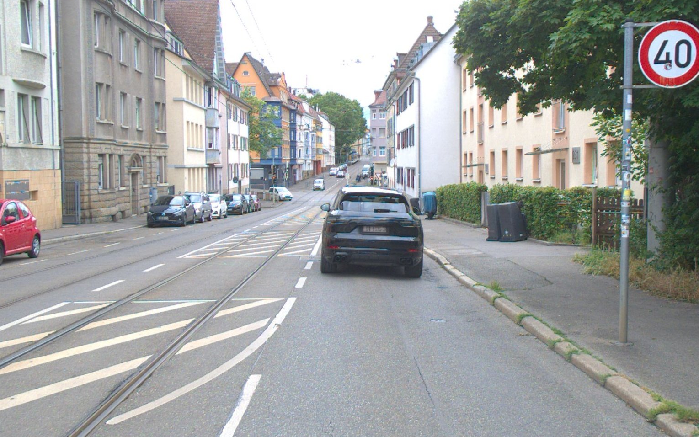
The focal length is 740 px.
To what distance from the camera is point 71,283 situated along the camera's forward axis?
12.9m

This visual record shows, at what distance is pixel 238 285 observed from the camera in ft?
40.6

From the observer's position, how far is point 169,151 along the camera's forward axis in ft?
174

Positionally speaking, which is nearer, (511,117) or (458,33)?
(458,33)

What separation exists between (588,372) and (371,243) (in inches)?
277

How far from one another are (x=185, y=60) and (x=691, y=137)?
156 feet

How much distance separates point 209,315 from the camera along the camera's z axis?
31.5ft

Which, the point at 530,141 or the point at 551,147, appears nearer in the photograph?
the point at 551,147

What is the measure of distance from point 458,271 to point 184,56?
42726 millimetres

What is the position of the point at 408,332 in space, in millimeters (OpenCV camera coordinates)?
(658, 1215, 8259)

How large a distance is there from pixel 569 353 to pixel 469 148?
40.1 m

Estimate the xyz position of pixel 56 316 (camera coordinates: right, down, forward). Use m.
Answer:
(-3.72, 1.18, 9.51)

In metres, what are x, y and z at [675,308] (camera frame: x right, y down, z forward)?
(3.95, 1.04, 8.86)

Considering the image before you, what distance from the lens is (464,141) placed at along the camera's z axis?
4825 cm

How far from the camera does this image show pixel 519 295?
10.3 m

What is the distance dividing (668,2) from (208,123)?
57566 millimetres

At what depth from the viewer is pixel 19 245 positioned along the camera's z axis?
1786 cm

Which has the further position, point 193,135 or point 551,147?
point 193,135

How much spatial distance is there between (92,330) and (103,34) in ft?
99.0

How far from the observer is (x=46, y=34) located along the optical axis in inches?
1125

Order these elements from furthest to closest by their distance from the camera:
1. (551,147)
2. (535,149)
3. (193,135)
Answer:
(193,135)
(535,149)
(551,147)

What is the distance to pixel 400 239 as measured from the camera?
13260mm

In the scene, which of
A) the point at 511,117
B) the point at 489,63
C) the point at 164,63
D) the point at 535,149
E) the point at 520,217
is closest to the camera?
the point at 489,63
